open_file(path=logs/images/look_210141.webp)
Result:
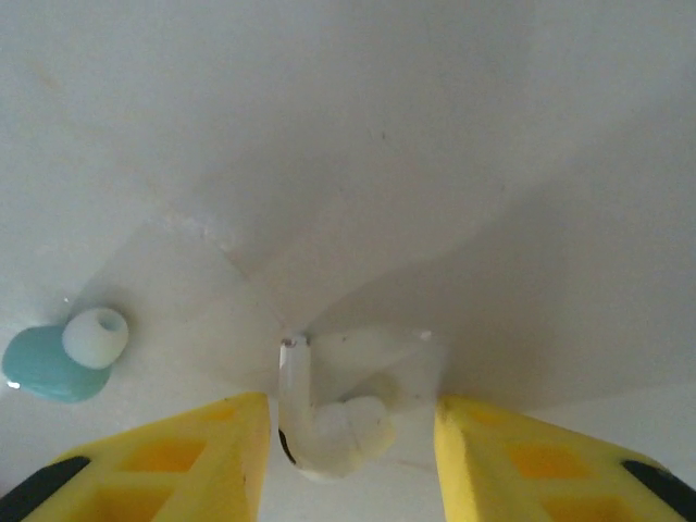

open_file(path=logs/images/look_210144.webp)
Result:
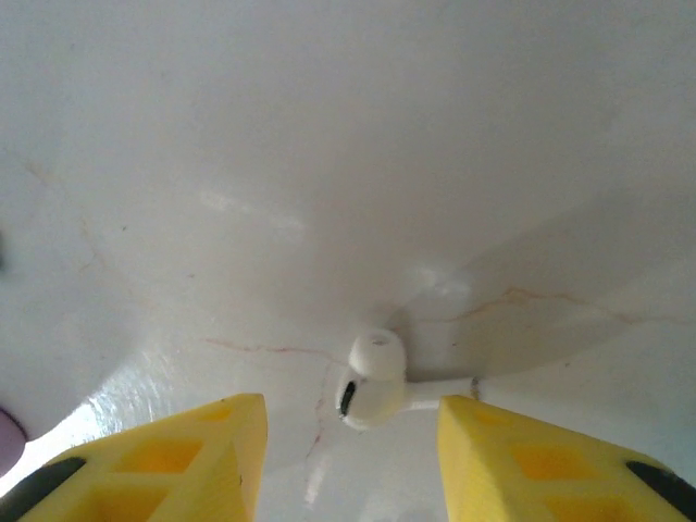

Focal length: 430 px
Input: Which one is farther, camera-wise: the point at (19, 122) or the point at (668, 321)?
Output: point at (19, 122)
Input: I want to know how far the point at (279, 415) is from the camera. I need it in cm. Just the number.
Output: 12.7
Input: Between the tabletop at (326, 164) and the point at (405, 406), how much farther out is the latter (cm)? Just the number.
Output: 2.6
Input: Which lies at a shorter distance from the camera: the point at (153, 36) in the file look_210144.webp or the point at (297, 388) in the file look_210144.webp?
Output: point at (153, 36) in the file look_210144.webp
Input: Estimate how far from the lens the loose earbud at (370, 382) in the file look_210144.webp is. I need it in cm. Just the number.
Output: 9.2
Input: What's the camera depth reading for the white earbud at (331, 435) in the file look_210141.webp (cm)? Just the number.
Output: 8.7
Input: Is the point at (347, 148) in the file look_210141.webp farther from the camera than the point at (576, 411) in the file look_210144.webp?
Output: No
